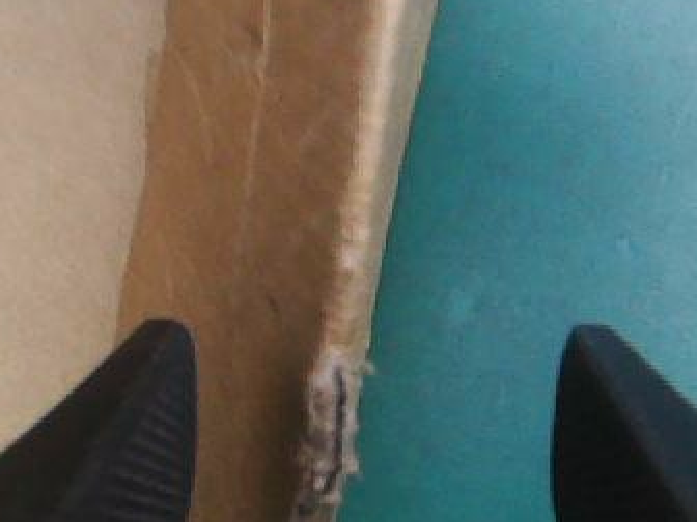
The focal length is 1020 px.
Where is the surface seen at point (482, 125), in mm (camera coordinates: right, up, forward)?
(27, 27, 205)

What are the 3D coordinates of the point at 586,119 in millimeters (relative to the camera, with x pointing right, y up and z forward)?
(47, 28, 202)

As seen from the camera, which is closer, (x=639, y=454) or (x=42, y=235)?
(x=639, y=454)

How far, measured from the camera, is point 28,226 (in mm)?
226

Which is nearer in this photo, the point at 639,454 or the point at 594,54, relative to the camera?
the point at 639,454

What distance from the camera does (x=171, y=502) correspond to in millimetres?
113

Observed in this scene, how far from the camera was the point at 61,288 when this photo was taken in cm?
22.9

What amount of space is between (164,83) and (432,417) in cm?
9.1

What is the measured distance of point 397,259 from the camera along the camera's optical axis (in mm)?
216

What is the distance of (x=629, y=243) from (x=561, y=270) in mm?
15

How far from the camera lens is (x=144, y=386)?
4.02 inches

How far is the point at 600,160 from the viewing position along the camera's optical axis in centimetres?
20.4

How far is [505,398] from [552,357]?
14 mm

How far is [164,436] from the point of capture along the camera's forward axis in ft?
0.357

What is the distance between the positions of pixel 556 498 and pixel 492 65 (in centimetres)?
10.3

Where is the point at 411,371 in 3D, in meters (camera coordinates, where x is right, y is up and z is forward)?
(0.014, -0.023, 0.224)

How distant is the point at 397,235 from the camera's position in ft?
0.705

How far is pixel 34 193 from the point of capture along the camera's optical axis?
0.223 metres

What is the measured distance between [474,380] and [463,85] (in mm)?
63
